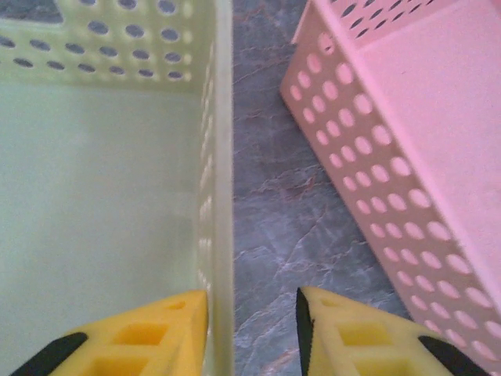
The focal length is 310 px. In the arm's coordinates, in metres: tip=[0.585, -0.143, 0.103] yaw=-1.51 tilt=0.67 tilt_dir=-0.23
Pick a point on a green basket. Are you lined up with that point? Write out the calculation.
Green basket: pixel (223, 117)
Spot straight below the gripper: (221, 278)
Error right in the picture ≈ -0.010 m
Error up in the picture ≈ 0.056 m
Picture right, in the arm's axes = (cos(yaw), sin(yaw)) = (cos(-1.51), sin(-1.51)) = (0.061, -0.998)
Picture up, in the arm's axes = (-sin(yaw), cos(yaw)) = (0.998, 0.061)
Move = error right × picture right + error up × picture up = -0.010 × (0.061, -0.998) + 0.056 × (0.998, 0.061) = (0.055, 0.013) m
Goal = tip + move = (0.585, -0.143) + (0.055, 0.013) = (0.640, -0.130) m
Length of the move = √(0.055² + 0.013²) = 0.057 m
Lined up (within 0.02 m)? 0.057 ≥ 0.02, so no
